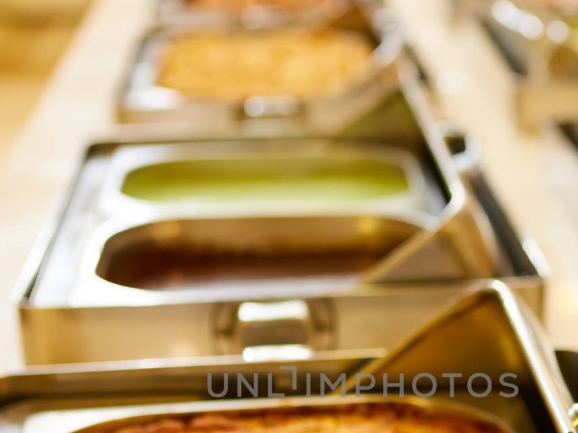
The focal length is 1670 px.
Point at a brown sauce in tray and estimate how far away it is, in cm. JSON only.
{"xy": [226, 266], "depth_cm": 140.8}
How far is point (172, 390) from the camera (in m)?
1.180
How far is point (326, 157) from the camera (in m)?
1.561
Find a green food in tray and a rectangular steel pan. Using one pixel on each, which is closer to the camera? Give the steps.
Green food in tray: at (268, 181), depth ≈ 155.8 cm
Rectangular steel pan: at (201, 318), depth ≈ 124.5 cm
Comparison: 124.5 < 155.8
Answer: rectangular steel pan
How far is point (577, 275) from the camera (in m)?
1.461
